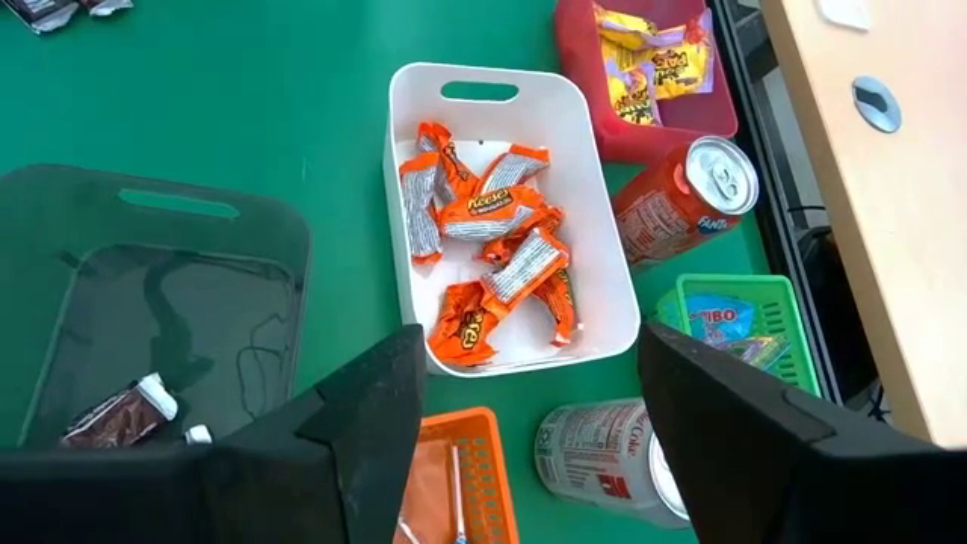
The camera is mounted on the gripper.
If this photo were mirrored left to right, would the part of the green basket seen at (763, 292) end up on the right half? No.
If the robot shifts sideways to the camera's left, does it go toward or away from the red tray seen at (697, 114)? Away from.
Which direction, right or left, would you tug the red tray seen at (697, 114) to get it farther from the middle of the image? Right.
